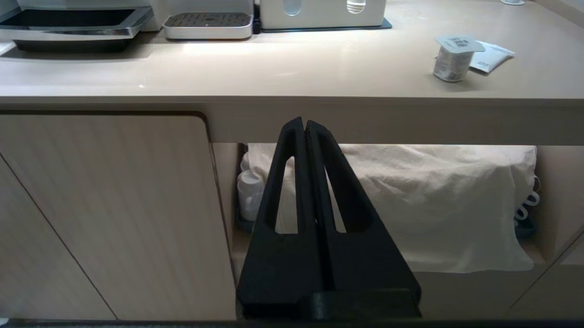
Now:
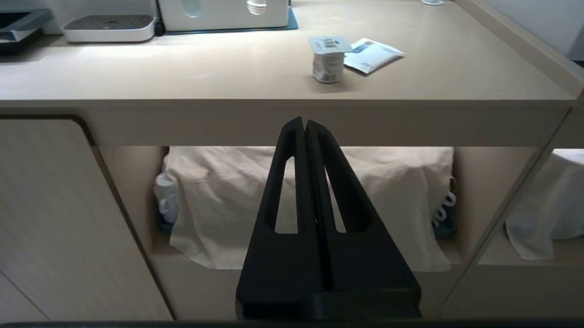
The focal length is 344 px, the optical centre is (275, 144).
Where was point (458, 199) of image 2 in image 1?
[542, 199]
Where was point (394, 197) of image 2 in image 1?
[480, 196]
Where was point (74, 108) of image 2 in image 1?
[198, 105]
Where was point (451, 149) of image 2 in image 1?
[534, 148]
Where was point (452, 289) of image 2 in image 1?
[528, 289]
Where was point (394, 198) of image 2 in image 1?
[480, 197]
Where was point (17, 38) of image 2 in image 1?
[131, 35]
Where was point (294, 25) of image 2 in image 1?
[388, 25]
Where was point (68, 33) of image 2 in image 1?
[170, 30]
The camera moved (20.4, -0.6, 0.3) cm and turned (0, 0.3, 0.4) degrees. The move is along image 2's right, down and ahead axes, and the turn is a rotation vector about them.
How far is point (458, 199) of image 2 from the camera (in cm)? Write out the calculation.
Same point in image 1: (542, 199)
Lens distortion: small
Corrected for the turn = (542, 199) rotated by (0, -0.3, -0.4) degrees = (540, 197)
Disparity in x = 540 − 458 = 82 px
Pixels from centre = 540 − 275 = 265 px
Depth = (focal length × move right − pixels from centre × move ahead) ÷ disparity = (344 × 20.4 − 265 × 0.3) ÷ 82 = (7017.6 − 79.5) ÷ 82 = 6938.1 ÷ 82 = 84.6 cm
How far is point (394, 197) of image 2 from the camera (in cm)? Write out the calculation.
Same point in image 1: (480, 196)
Lens distortion: small
Corrected for the turn = (480, 196) rotated by (0, -0.3, -0.4) degrees = (478, 194)
Disparity in x = 478 − 394 = 84 px
Pixels from centre = 478 − 275 = 203 px
Depth = (focal length × move right − pixels from centre × move ahead) ÷ disparity = (344 × 20.4 − 203 × 0.3) ÷ 84 = (7017.6 − 60.9) ÷ 84 = 6956.7 ÷ 84 = 82.8 cm
